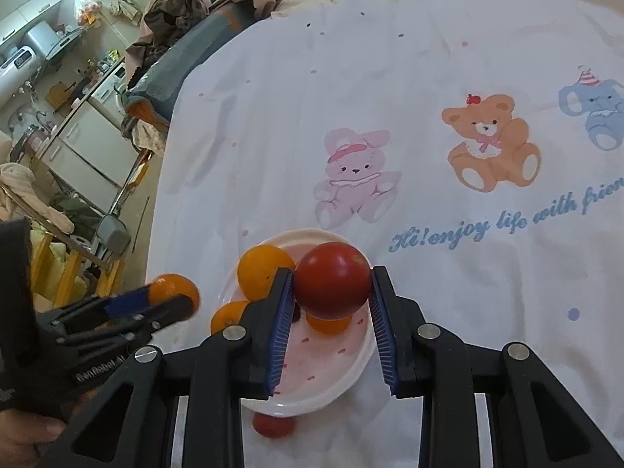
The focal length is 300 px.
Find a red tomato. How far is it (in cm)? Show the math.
Pixel: (331, 285)
Edges: (293, 280), (371, 280)
Apparent span = 371 - 293 = 78 px
True span ≈ 2.9 cm
Distance = focal length × true span / apparent span = 300 × 2.9 / 78 = 11.2 cm
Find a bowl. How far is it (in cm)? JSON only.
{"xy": [323, 365], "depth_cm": 25.0}
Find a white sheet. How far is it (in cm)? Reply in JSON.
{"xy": [396, 58], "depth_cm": 44.5}
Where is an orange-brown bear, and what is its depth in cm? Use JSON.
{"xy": [493, 151], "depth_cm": 28.1}
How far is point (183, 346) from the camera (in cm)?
30.4
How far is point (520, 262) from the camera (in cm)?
21.3
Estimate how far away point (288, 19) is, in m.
0.688
